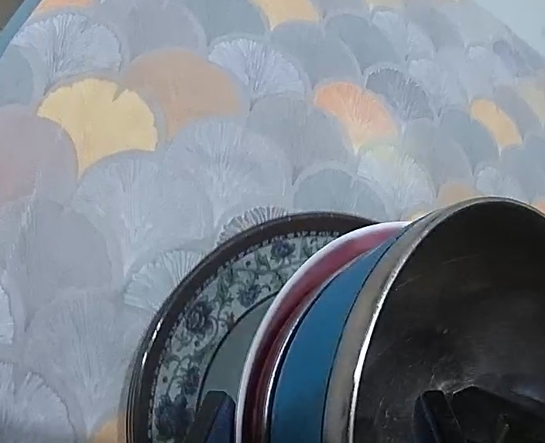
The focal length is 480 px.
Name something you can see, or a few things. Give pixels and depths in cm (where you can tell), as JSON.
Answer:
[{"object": "patterned plate", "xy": [205, 306], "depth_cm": 16.6}, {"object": "steel bowl", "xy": [492, 383]}, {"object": "blue bowl", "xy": [301, 406], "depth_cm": 9.8}]

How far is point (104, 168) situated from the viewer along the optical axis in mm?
195

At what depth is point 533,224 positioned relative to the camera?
12.7 centimetres

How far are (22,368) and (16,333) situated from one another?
13mm

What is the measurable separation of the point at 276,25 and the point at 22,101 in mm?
152

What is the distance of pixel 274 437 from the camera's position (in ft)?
0.34

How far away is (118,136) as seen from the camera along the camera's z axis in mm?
203

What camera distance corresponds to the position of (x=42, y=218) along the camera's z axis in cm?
17.7

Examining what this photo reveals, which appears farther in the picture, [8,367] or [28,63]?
[28,63]

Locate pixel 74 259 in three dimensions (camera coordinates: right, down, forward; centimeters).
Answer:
(-7.9, 1.3, 17.7)

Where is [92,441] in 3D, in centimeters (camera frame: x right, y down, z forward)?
(-6.9, 7.9, 15.5)

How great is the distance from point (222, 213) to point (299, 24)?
141 mm

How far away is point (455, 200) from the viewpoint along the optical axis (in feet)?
0.93

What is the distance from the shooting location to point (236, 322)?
0.17m

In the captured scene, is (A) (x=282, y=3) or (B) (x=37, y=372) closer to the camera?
(B) (x=37, y=372)

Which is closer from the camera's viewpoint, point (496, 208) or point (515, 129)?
point (496, 208)

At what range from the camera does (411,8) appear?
342 millimetres

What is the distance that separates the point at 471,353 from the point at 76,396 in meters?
0.14
